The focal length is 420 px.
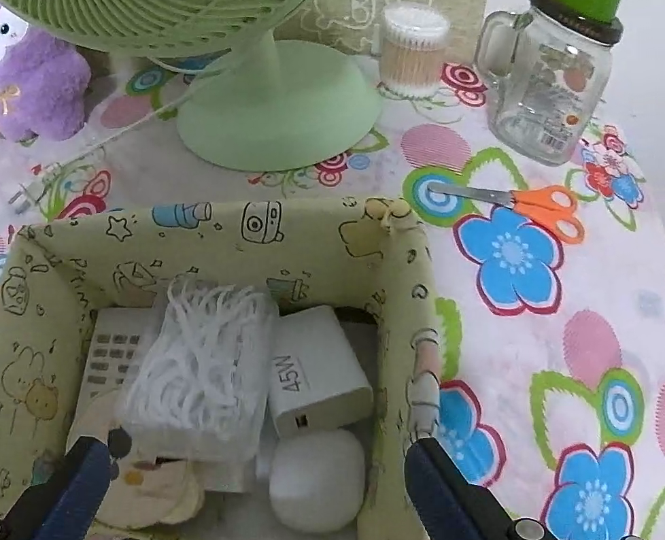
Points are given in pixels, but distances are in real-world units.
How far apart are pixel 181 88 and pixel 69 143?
0.12m

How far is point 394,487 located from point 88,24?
0.846 ft

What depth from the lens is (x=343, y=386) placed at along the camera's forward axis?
179mm

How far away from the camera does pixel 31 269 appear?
174 mm

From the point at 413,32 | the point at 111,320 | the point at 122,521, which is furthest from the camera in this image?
the point at 413,32

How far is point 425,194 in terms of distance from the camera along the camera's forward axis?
0.30m

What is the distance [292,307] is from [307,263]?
0.04 metres

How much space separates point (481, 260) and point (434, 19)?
20.7 centimetres

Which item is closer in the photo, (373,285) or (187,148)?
(373,285)

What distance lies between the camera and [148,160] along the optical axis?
322 mm

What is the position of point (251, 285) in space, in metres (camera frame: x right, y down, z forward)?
(-0.040, 0.007, 0.205)

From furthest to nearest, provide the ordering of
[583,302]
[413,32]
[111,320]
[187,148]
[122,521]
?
[187,148]
[413,32]
[583,302]
[111,320]
[122,521]

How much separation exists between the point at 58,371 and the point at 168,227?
108 mm

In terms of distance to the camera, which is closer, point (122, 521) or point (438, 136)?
point (122, 521)

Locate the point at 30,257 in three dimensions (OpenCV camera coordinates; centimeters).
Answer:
(-15.0, -1.1, 17.2)

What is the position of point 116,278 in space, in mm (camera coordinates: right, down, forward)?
(-110, 2, 195)

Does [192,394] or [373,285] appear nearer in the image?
[192,394]

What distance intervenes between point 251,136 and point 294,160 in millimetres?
39

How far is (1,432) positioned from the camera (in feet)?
0.46

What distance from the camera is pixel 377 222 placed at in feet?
0.55

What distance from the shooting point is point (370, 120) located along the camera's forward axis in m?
0.33

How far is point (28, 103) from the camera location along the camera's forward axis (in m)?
0.30

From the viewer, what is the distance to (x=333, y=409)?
182mm
